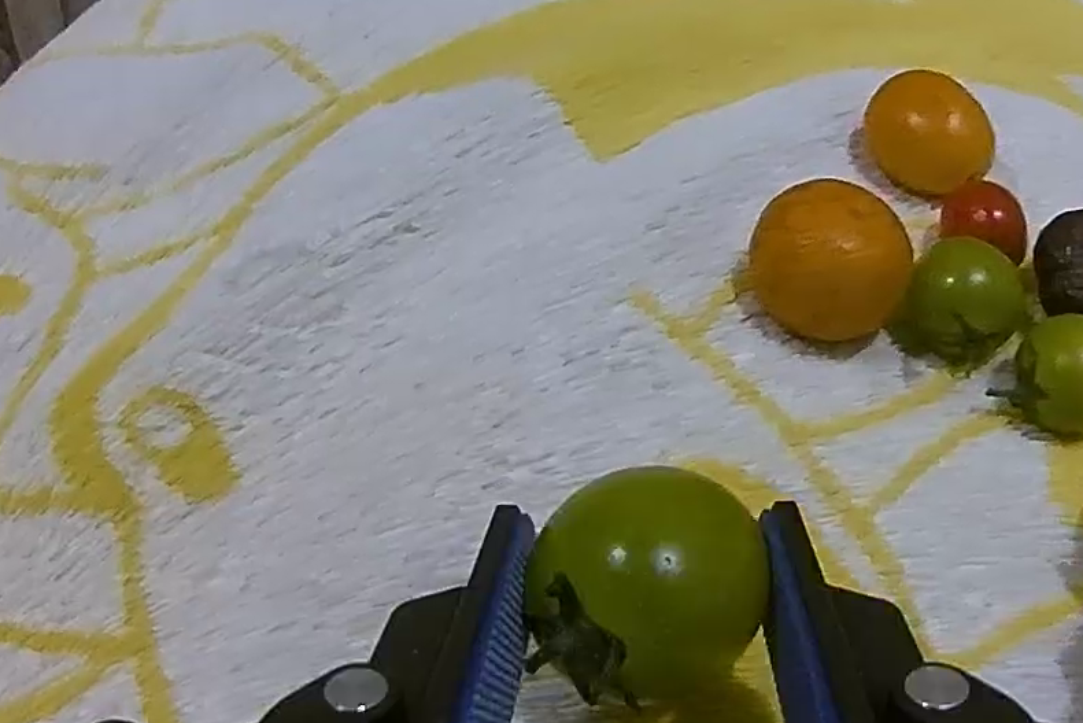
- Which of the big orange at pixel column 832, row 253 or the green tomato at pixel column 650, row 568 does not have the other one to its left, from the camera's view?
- the green tomato
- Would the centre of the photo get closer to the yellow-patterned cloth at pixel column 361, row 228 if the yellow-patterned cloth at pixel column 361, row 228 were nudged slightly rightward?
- yes
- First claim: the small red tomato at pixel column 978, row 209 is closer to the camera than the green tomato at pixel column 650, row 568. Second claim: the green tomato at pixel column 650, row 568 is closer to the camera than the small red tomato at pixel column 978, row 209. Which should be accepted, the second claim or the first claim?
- the second claim
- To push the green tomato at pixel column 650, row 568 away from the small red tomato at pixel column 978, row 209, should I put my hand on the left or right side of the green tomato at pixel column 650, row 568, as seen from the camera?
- right
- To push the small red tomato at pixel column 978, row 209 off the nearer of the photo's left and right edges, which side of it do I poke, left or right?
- left
